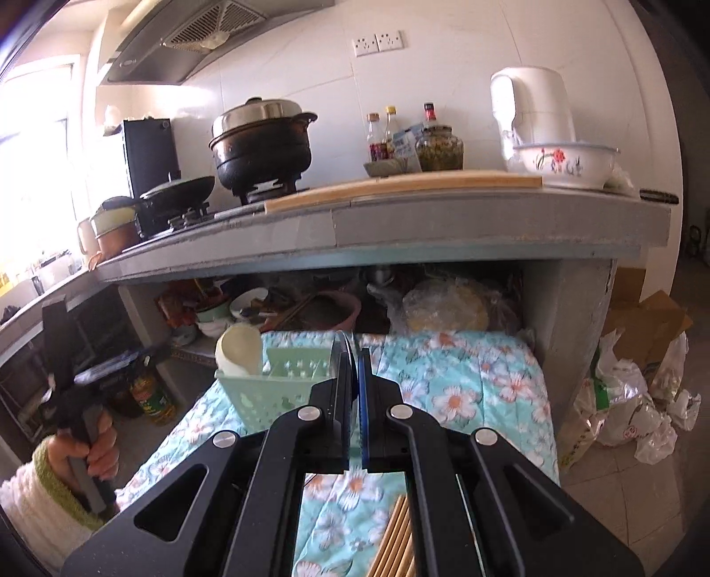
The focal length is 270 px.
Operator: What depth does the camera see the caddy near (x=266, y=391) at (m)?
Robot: ~0.292m.
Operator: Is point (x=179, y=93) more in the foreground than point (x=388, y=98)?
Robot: No.
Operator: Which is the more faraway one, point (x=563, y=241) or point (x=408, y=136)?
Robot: Point (x=408, y=136).
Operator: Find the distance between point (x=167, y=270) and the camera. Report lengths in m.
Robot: ~0.580m.
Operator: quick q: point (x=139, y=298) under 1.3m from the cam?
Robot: Yes.
